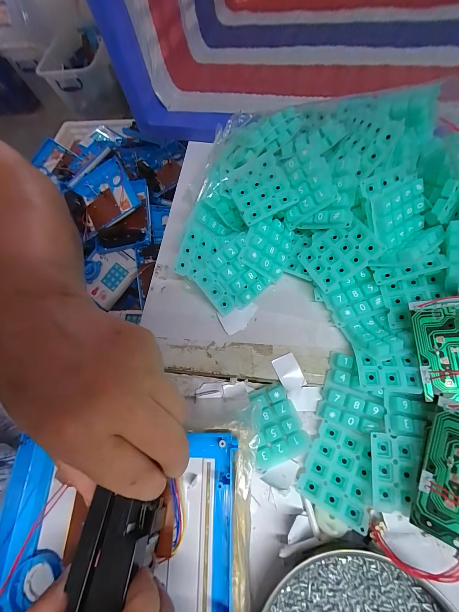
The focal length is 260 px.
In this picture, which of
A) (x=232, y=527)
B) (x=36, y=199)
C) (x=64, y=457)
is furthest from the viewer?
(x=36, y=199)

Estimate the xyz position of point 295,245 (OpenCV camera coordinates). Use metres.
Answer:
(0.068, -0.062, 0.268)

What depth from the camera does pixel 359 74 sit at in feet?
1.245

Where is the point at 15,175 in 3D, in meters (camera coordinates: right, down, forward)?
(-0.183, -0.111, 0.222)

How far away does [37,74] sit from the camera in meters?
1.381

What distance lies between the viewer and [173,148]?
0.708 metres

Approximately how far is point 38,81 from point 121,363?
2.070 metres

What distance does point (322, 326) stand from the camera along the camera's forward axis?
244 millimetres

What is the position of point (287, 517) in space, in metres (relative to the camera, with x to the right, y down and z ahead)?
(0.045, 0.161, 0.198)

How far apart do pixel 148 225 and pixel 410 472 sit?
1.878 ft

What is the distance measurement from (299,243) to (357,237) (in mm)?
59

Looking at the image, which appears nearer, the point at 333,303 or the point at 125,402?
the point at 125,402

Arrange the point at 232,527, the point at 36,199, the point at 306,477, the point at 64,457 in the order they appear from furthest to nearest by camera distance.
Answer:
1. the point at 36,199
2. the point at 306,477
3. the point at 232,527
4. the point at 64,457

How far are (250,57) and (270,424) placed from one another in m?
0.550

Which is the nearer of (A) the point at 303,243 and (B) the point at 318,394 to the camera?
(B) the point at 318,394

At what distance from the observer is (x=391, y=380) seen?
0.196 meters

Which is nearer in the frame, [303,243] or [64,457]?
[64,457]

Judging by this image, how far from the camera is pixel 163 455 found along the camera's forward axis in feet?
0.439

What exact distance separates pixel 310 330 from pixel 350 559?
6.44 inches

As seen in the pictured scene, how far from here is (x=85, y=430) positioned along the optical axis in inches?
4.63

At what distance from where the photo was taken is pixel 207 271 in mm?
246

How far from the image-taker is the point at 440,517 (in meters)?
0.158

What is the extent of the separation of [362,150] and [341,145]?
2.4cm
